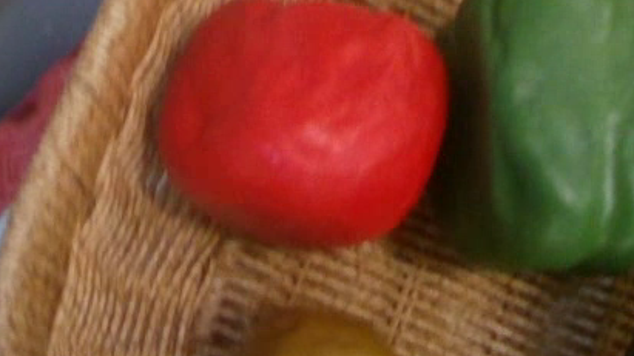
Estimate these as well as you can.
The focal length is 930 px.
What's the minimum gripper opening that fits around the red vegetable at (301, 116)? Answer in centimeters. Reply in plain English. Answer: The red vegetable at (301, 116) is approximately 7.4 centimeters in width.
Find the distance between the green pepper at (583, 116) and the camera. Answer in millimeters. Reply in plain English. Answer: Seen from the camera, the green pepper at (583, 116) lies at a depth of 231 millimeters.
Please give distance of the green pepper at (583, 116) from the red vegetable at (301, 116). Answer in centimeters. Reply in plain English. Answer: Going straight from the green pepper at (583, 116) to the red vegetable at (301, 116) covers 6.9 centimeters.
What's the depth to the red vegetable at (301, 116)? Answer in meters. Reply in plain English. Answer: In this image, the depth of the red vegetable at (301, 116) is roughly 0.230 meters.
